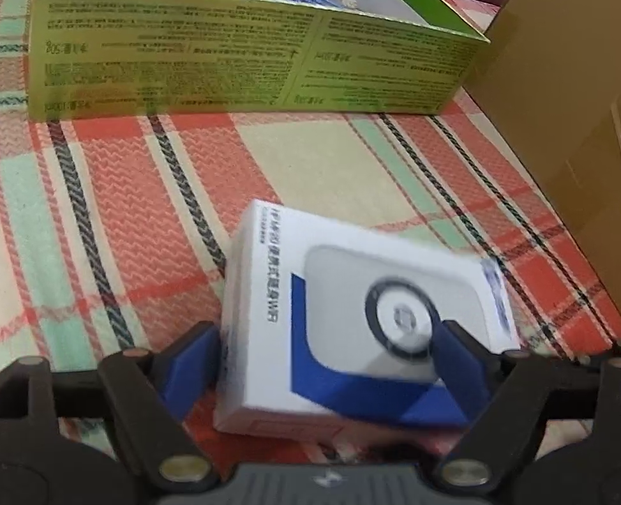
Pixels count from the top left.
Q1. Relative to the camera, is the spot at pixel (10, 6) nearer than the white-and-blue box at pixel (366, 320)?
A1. No.

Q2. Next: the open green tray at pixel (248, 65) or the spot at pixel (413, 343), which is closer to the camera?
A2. The spot at pixel (413, 343).

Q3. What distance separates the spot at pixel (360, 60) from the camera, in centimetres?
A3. 24.9 cm.

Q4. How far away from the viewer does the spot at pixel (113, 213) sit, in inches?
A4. 7.0 in.

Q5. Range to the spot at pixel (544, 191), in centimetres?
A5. 32.0 cm.

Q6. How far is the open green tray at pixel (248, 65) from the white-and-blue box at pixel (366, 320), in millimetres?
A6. 141 mm.

